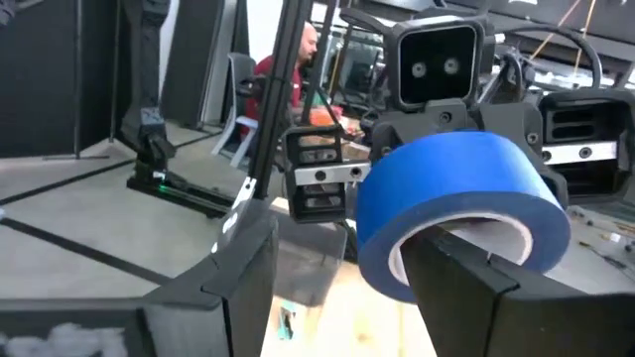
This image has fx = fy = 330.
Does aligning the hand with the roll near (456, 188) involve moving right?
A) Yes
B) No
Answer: A)
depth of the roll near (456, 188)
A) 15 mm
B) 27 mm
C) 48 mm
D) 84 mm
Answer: D)
